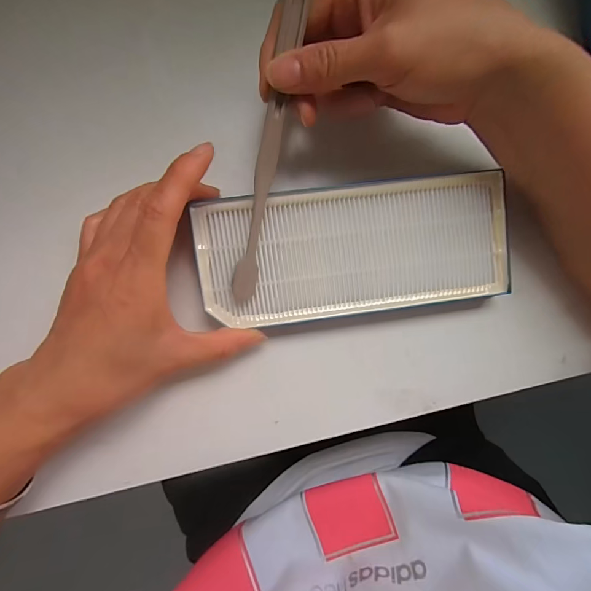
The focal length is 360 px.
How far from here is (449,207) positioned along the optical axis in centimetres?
23.7

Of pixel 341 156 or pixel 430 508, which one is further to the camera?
pixel 341 156

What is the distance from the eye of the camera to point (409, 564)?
209 mm

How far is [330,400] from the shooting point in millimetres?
255

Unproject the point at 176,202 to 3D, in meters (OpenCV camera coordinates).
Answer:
(-0.059, -0.046, 0.177)

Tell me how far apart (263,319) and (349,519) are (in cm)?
14.7

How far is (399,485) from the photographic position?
22.9cm

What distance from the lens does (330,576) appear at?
0.225m

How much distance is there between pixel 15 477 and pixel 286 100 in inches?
9.69

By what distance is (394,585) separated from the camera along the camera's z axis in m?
0.201

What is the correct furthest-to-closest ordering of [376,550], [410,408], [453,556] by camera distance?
[410,408], [376,550], [453,556]

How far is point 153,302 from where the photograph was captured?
0.605ft

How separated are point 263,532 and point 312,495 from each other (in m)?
0.040

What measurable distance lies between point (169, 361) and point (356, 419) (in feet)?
0.451

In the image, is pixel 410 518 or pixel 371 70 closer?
pixel 371 70

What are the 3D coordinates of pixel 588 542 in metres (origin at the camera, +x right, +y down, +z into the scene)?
(0.141, 0.119, 0.171)

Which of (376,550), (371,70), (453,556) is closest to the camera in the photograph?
(371,70)

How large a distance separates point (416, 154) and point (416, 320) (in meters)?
0.116

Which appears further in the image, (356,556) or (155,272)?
(356,556)

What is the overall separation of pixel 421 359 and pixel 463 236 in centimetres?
9.2

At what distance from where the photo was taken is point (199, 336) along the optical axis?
209 mm

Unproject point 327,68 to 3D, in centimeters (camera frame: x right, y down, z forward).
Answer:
(1.5, -10.9, 17.2)

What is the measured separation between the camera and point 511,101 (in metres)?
0.182
